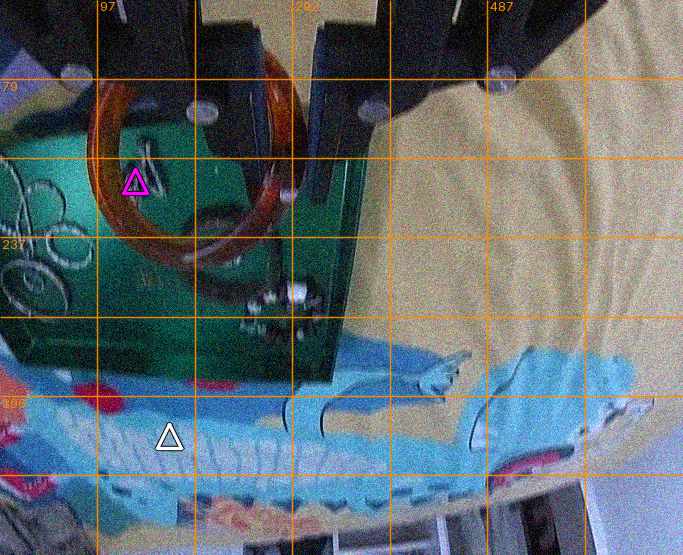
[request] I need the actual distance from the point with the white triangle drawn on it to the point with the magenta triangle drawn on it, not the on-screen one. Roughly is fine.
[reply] Roughly 325 millimetres
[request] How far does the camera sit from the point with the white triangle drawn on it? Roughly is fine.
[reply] Roughly 423 millimetres
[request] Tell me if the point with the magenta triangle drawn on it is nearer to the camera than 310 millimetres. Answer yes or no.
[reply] Yes
